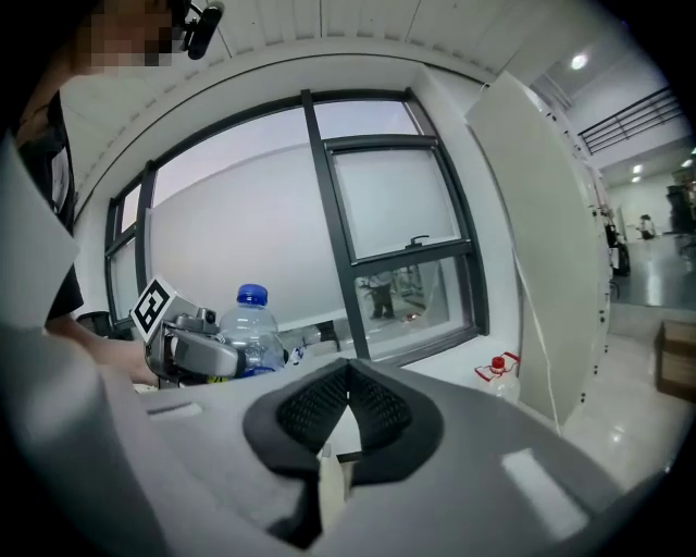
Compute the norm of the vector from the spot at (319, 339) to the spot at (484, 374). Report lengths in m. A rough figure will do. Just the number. 0.95
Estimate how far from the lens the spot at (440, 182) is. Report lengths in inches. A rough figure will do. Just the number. 40
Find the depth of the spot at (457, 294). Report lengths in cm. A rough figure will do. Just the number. 115
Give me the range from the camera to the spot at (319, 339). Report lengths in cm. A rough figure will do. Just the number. 106
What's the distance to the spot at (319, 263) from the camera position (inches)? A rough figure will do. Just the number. 38
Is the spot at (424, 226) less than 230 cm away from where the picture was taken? yep
